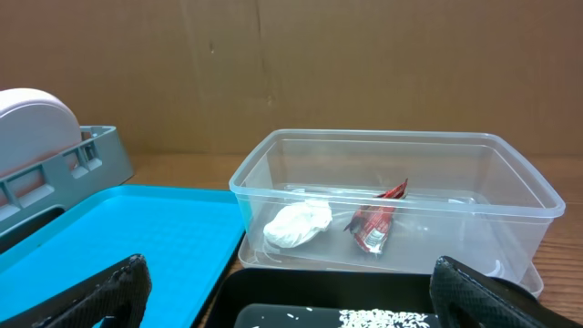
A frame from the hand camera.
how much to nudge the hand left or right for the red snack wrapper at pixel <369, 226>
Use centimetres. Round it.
Right by 8 centimetres
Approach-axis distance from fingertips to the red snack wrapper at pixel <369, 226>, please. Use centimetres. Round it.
18 centimetres
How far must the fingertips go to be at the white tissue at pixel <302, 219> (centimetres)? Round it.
27 centimetres
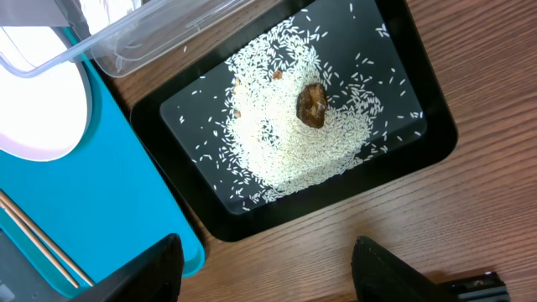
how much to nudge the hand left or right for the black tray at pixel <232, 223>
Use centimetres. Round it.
Left by 4 centimetres
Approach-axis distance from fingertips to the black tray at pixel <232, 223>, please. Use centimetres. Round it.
20 centimetres
